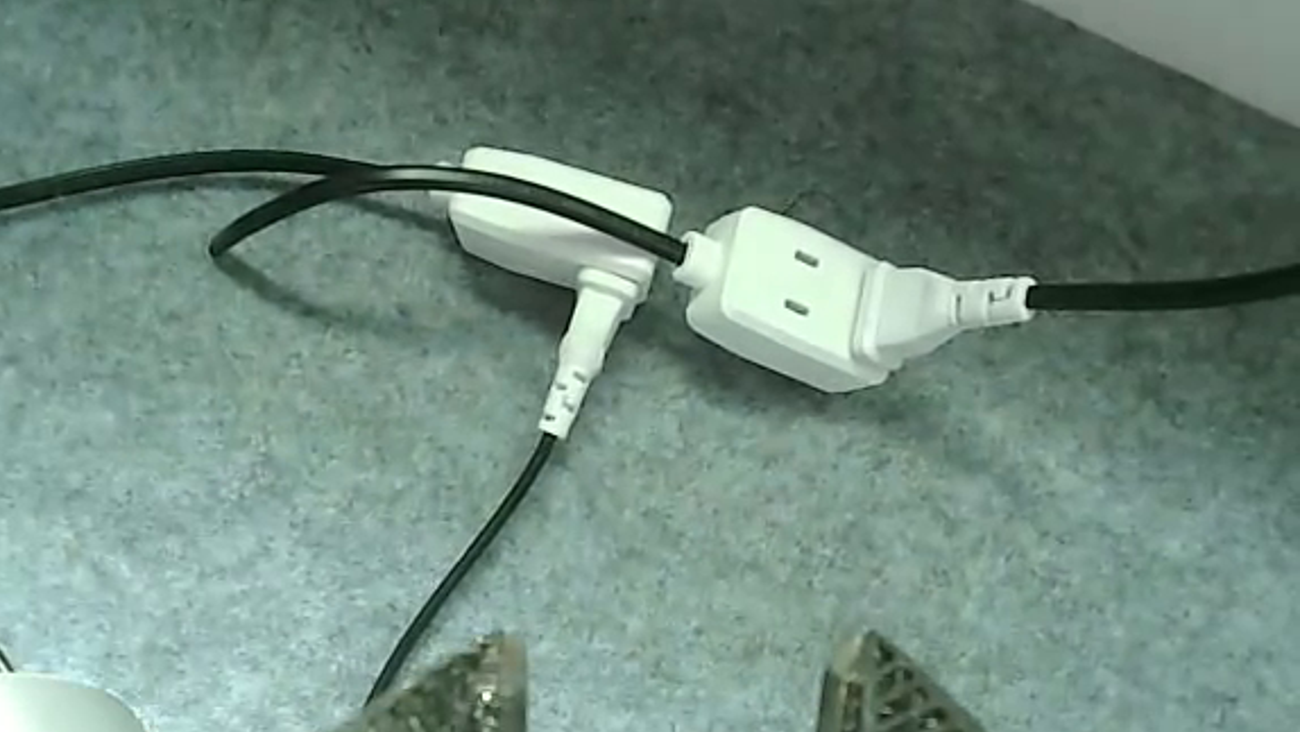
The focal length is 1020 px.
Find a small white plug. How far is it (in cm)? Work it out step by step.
Position in the image: (793, 300)
Endpoints: (827, 391), (862, 255)
Size in the image = sqrt((862 - 827)^2 + (391 - 255)^2) = 140 px
Actual size: about 3.3 cm
Distance from the camera = focal length * actual size / size in the image = 1020 * 3.3 / 140 = 24.0 cm
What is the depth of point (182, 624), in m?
0.230
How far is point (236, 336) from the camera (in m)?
0.245
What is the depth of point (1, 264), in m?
0.243
